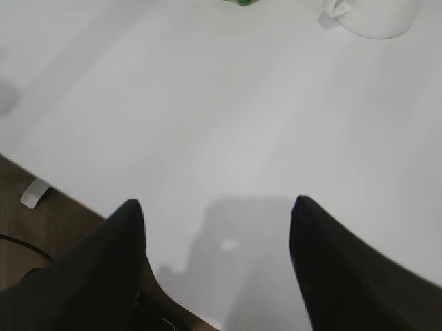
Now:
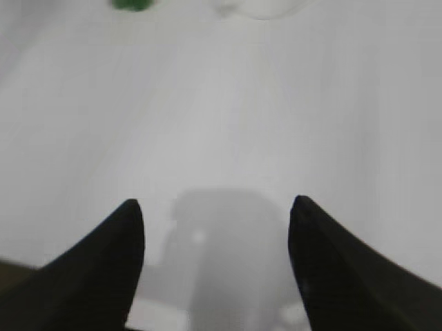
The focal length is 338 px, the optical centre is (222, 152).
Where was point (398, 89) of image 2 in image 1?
out of view
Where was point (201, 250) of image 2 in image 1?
[254, 252]
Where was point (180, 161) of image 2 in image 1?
[254, 160]
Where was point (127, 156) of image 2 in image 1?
[205, 141]
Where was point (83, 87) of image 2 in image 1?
[181, 67]
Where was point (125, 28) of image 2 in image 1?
[232, 19]
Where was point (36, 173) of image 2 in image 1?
[122, 135]
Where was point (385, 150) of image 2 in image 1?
out of view
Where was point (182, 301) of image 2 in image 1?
[225, 295]
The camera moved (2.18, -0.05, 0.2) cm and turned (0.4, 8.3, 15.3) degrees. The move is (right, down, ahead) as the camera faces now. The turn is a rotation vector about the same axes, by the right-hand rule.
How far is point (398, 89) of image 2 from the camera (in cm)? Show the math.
In image 1: out of view, so can't triangulate
Depth by eye ~ 31.2 cm
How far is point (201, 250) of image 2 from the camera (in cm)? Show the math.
In image 1: (254, 252)
Lens distortion: small
Without the rotation = (254, 252) rotated by (-0.4, -8.3, -15.3) degrees = (231, 248)
Disparity in x = 231 - 201 = 30 px
Pixels from centre = 231 - 222 = 9 px
Depth = (focal length * move right - pixels from centre * move ahead) / disparity = (338 * 2.18 - 9 * 0.2) / 30 = (736.84 - 1.8) / 30 = 735.04 / 30 = 24.5 cm
